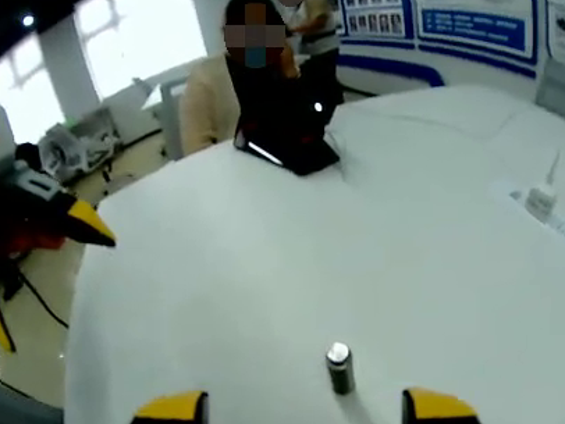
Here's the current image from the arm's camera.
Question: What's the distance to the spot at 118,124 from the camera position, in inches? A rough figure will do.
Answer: Roughly 145 inches.

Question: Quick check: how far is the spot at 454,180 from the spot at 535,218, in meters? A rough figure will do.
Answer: Roughly 0.12 meters.

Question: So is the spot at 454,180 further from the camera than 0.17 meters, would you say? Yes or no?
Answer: Yes.

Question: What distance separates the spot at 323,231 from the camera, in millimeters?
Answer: Roughly 312 millimeters.

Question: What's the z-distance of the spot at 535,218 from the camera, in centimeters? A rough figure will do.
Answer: Roughly 25 centimeters.

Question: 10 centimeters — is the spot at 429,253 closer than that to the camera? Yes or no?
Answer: No.

